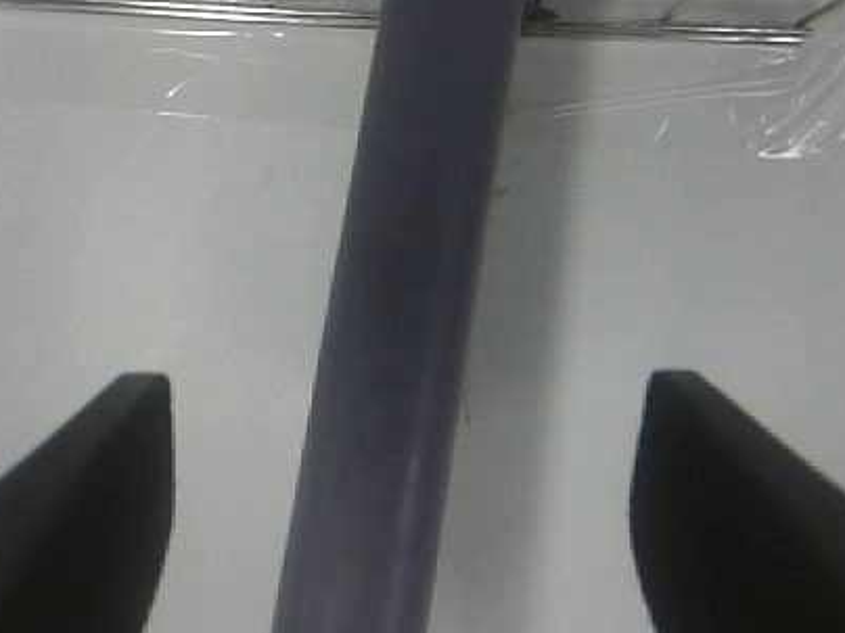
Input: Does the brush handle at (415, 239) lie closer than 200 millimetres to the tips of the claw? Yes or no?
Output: yes
